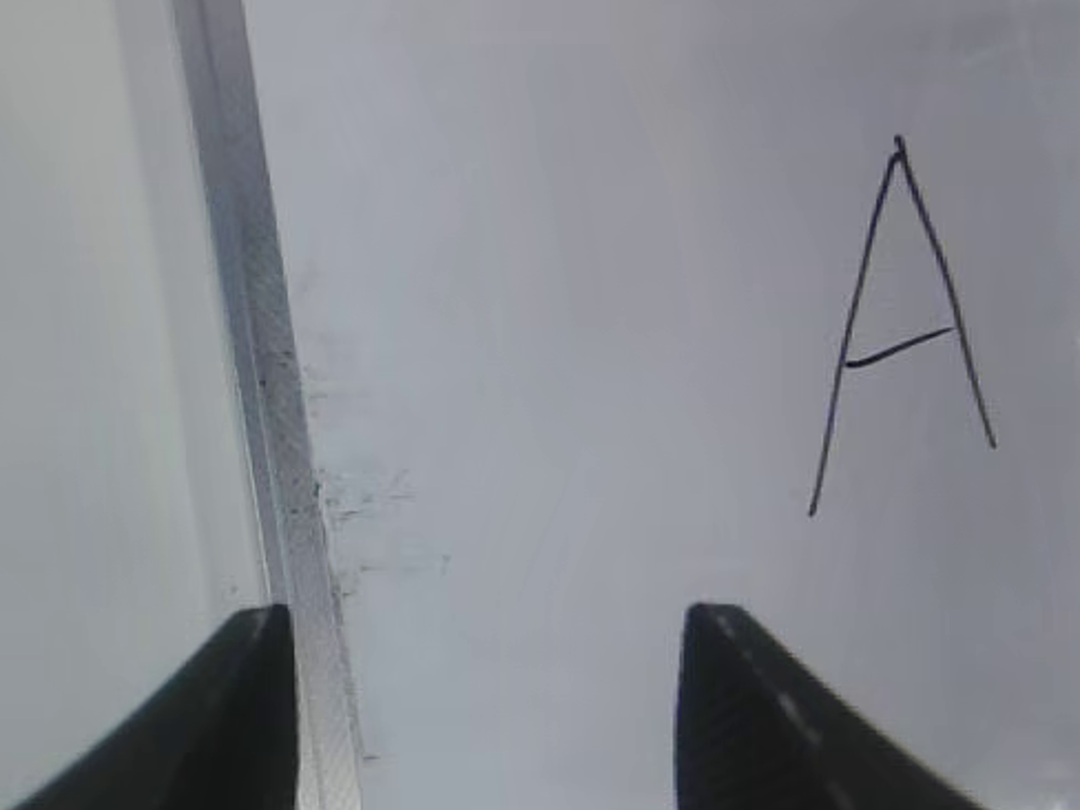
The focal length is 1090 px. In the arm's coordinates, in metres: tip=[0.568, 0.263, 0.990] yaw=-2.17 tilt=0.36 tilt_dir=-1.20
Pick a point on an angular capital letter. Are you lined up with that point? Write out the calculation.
Angular capital letter: at (901, 326)
Where the gripper would land: (347, 479)
Gap right in the picture ≈ 0.162 m
Gap up in the picture ≈ 0.041 m
Picture right, in the arm's axes = (cos(yaw), sin(yaw)) = (cos(-2.17), sin(-2.17)) = (-0.564, -0.826)
Picture up, in the arm's axes = (-sin(yaw), cos(yaw)) = (0.826, -0.564)
Move = gap right × picture right + gap up × picture up = 0.162 × (-0.564, -0.826) + 0.041 × (0.826, -0.564) = (-0.058, -0.157) m
Goal = tip + move = (0.568, 0.263) + (-0.058, -0.157) = (0.510, 0.106) m
Distance to move = √((-0.058)² + (-0.157)²) = 0.167 m
Lined up (within 0.02 m)? 0.167 ≥ 0.02, so no
